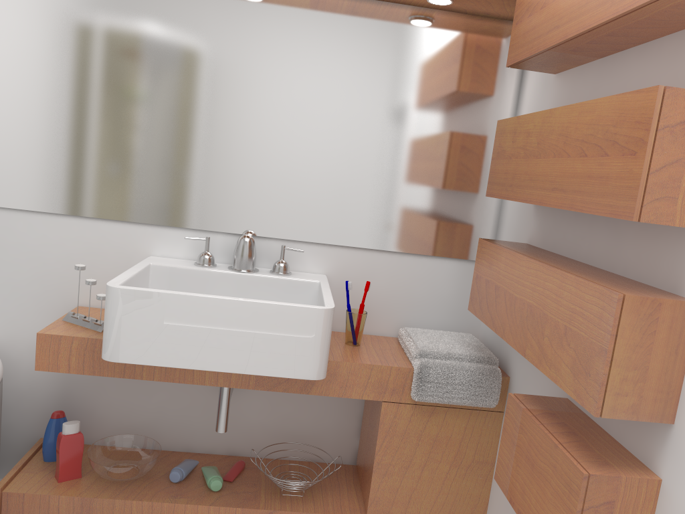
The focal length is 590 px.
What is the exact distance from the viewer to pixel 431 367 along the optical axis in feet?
6.34

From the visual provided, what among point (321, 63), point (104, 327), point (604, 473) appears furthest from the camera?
point (321, 63)

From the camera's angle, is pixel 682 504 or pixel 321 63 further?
pixel 321 63

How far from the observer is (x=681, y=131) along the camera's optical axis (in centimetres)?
107

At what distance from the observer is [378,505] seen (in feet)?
6.63

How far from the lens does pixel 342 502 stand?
209 centimetres

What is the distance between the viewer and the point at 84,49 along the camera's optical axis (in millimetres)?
2053

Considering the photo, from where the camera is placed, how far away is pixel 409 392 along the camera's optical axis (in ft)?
6.45

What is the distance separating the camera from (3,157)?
6.85 ft

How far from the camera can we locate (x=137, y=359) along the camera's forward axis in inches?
66.4

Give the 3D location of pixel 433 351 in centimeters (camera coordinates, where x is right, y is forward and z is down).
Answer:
(30, 199, 31)

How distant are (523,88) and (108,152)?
1.51m

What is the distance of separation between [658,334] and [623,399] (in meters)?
0.14

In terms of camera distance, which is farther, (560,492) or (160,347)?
(160,347)

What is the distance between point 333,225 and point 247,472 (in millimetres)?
977

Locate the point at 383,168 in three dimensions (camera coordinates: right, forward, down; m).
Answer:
(0.15, 2.20, -0.33)

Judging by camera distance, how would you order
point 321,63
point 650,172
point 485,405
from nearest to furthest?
point 650,172 → point 485,405 → point 321,63

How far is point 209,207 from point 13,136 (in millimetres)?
717

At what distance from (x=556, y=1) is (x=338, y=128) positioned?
86 centimetres

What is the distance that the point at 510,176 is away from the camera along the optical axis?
5.68ft

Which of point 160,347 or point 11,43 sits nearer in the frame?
point 160,347

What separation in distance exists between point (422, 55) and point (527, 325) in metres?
1.12

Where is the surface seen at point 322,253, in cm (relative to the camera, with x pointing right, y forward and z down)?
(-7, 223, -1)
